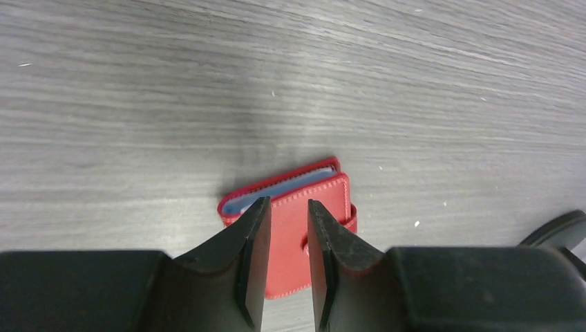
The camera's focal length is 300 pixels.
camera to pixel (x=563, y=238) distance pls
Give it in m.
0.378
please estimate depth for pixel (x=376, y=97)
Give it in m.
0.164
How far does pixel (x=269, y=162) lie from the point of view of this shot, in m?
0.168
